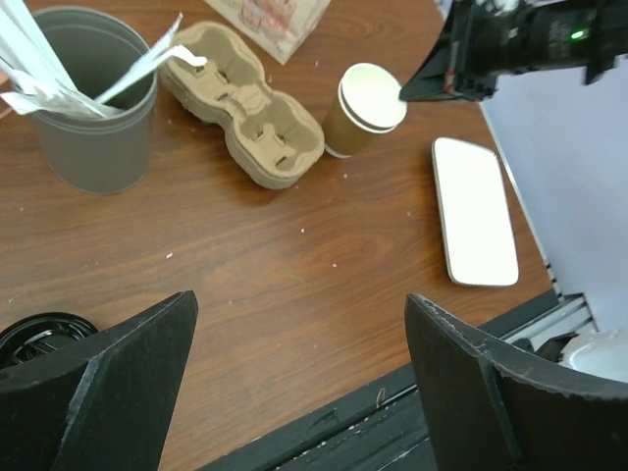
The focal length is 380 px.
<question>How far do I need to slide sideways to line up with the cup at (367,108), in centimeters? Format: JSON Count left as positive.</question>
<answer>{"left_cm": -6.7}</answer>
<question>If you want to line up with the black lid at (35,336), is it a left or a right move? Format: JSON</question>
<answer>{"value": "left"}</answer>
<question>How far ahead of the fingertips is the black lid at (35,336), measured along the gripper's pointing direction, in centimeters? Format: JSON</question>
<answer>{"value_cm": 8.5}</answer>
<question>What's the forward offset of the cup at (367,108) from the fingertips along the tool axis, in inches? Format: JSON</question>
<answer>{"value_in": 13.4}</answer>
